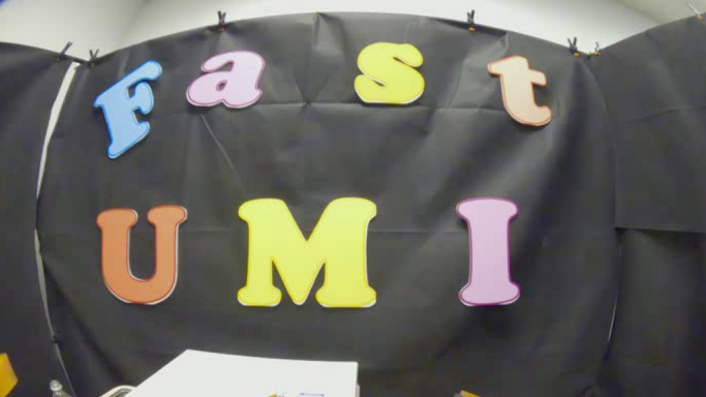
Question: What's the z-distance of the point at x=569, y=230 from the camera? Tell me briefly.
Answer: The camera is 774 millimeters from the point at x=569, y=230.

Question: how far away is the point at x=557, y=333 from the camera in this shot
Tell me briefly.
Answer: Approximately 721 millimeters.

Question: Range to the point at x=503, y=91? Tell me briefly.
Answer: 850 millimeters from the camera.

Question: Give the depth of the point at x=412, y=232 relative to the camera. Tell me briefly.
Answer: The camera is 797 millimeters from the point at x=412, y=232.

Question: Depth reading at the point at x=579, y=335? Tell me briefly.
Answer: It's 712 millimeters away.

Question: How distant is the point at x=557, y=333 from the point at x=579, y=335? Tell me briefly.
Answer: That's roughly 83 millimeters.

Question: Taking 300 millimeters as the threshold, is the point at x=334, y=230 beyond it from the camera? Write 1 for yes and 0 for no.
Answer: 1

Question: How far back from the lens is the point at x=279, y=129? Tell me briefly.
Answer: It's 834 millimeters away.

